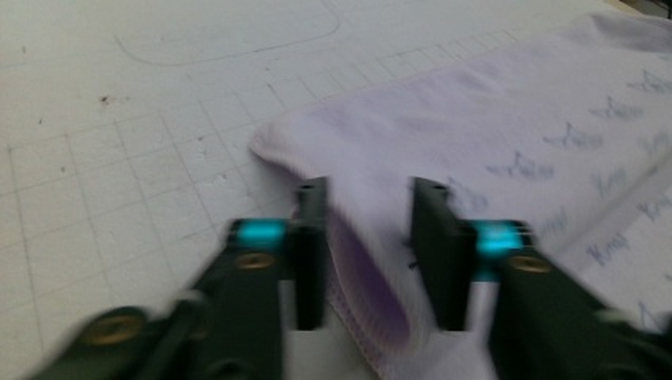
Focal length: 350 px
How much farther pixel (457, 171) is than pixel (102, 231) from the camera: 5cm.
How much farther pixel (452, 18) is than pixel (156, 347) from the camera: 23cm.
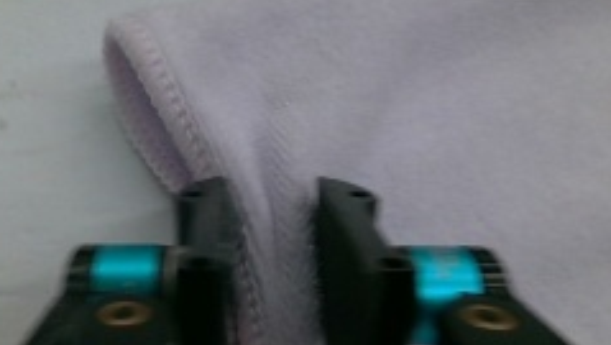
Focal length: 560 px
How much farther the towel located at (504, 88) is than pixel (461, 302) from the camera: 7cm.
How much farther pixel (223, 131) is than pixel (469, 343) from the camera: 3cm.
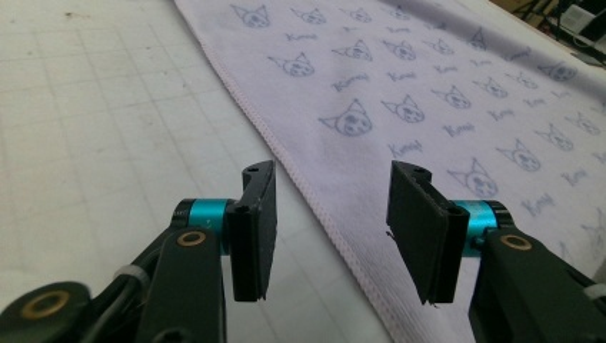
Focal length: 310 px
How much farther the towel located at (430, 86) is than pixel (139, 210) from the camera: 12cm.
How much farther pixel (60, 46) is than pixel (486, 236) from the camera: 9cm.
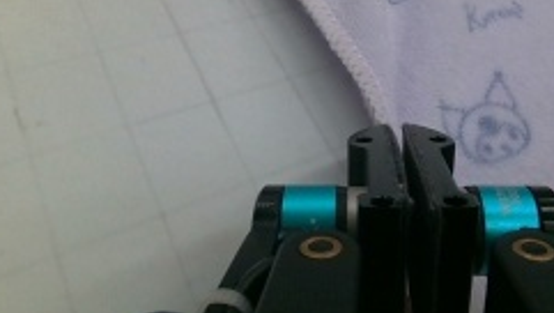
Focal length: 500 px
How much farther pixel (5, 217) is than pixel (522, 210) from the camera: 3cm.
